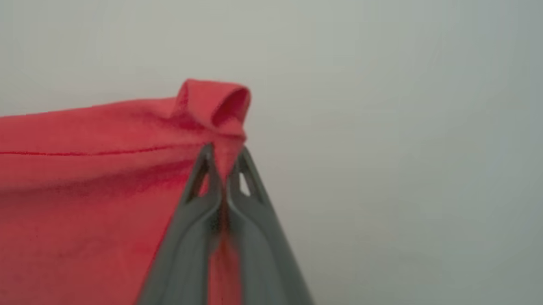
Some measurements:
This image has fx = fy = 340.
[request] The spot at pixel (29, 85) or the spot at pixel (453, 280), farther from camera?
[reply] the spot at pixel (453, 280)
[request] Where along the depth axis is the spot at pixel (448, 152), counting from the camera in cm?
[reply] 32.1 centimetres
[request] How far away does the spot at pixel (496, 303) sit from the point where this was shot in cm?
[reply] 42.7 centimetres
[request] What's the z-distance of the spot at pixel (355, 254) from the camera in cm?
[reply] 38.5 centimetres
